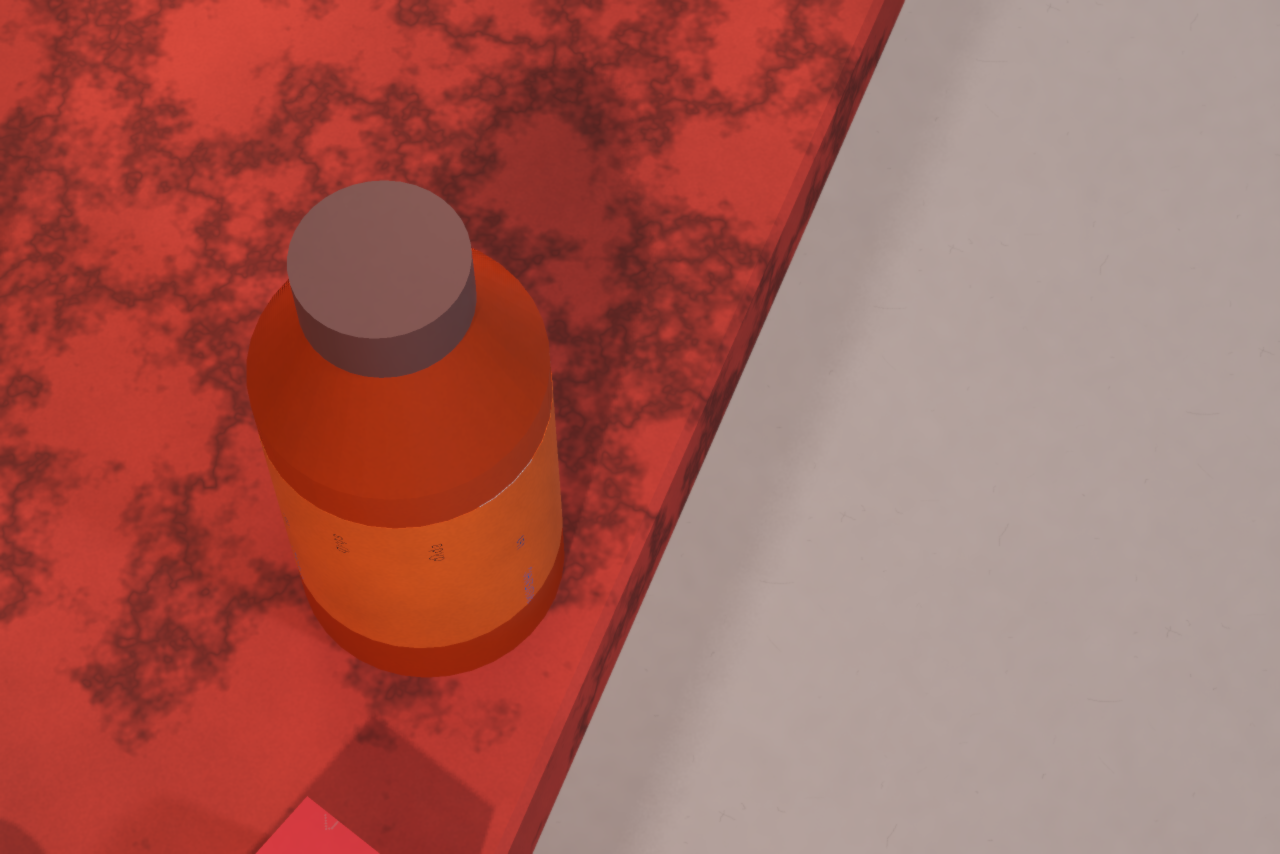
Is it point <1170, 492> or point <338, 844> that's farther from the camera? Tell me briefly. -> The more distant is point <1170, 492>.
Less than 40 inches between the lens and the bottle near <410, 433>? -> Yes
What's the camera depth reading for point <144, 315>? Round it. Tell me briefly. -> Close to 22 inches.
